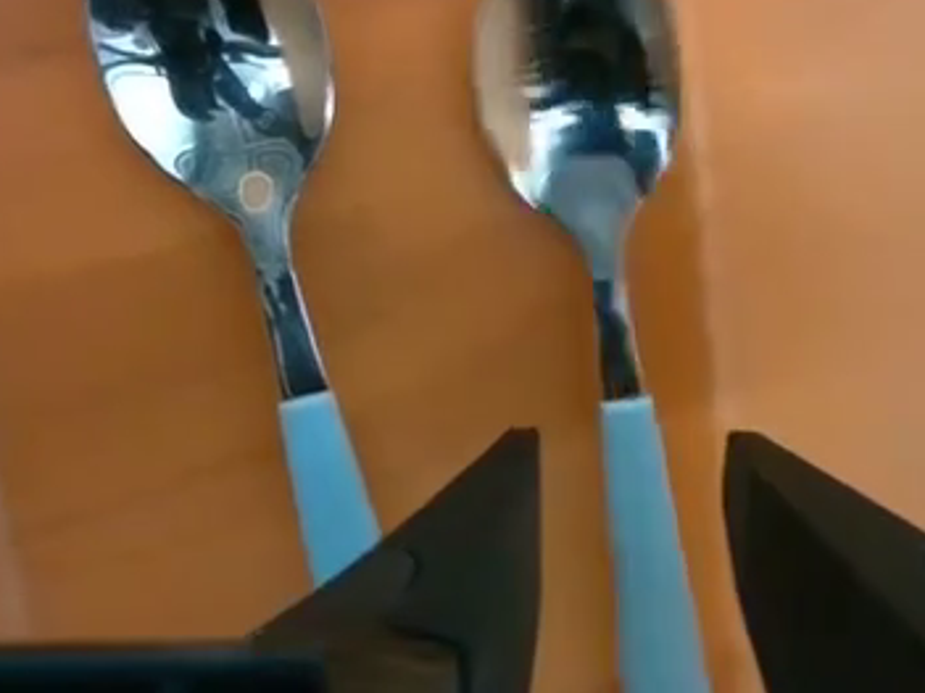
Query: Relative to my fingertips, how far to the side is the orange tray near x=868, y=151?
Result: That's 4.1 cm to the right.
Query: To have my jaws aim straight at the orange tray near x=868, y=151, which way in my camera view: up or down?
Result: Should be up.
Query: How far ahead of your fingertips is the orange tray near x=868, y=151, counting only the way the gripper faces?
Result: About 4.4 cm, forward only.
